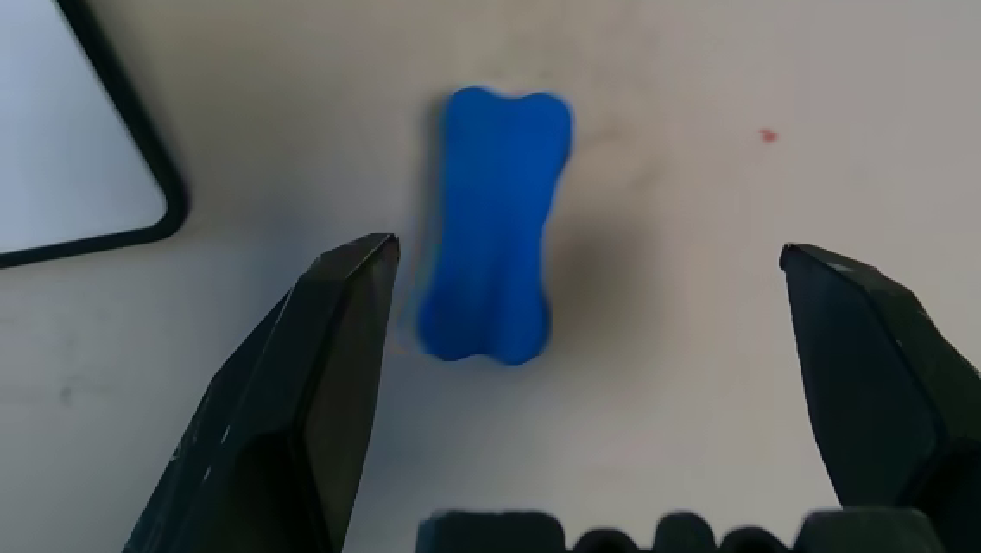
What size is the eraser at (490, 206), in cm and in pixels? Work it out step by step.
Physical span ~ 6.3 cm
Endpoints: (472, 355), (504, 94)
Apparent span = sqrt((504 - 472)**2 + (355 - 94)**2) = 263 px
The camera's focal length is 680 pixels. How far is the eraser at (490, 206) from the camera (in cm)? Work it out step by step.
Distance from the camera = focal length * physical span / apparent span = 680 * 6.3 / 263 = 16.3 cm
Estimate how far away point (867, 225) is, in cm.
16.2
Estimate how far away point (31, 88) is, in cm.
15.4
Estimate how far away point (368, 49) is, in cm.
17.7
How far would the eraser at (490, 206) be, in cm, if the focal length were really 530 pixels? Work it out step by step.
Distance from the camera = focal length * physical span / apparent span = 530 * 6.3 / 263 = 12.7 cm
